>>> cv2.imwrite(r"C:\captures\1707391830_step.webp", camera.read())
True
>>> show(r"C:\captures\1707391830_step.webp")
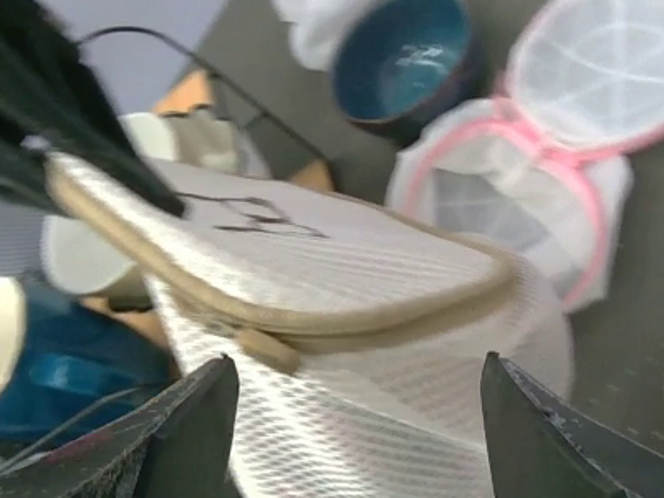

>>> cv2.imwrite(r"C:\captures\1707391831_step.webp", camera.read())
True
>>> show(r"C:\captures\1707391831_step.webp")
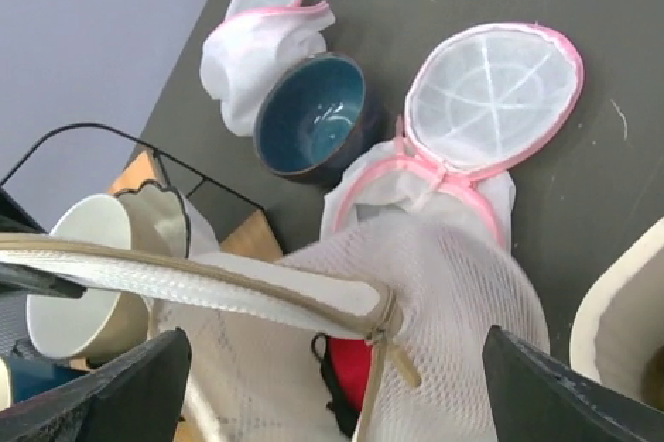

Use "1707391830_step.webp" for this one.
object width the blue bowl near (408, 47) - 13.4 centimetres
